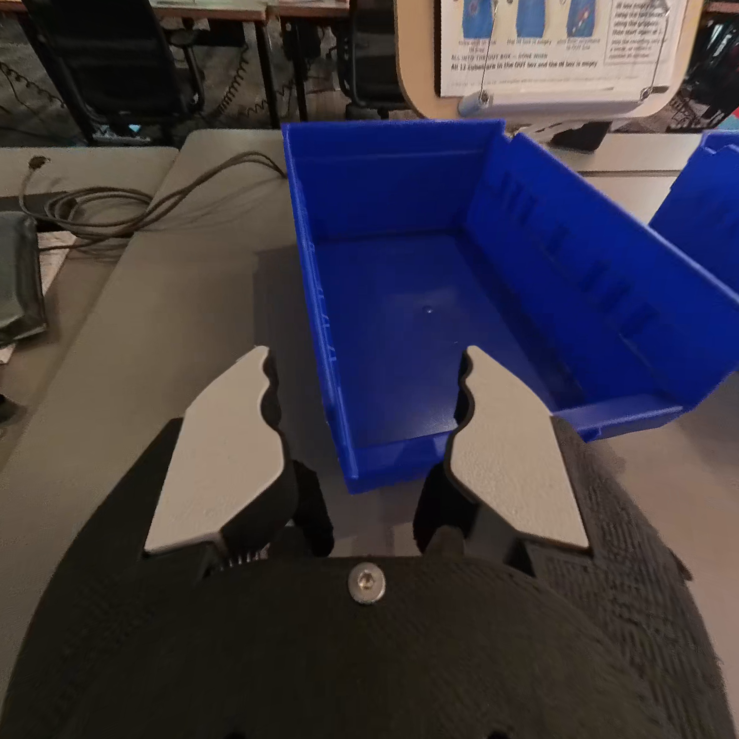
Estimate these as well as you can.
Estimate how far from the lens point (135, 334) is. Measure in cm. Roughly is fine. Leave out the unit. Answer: 26
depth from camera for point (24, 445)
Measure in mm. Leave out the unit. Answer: 199
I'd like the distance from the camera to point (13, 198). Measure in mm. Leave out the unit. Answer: 386
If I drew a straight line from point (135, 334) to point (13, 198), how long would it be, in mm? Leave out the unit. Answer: 336
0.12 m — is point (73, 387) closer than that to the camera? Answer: no
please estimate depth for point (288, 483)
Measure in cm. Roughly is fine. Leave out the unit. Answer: 7
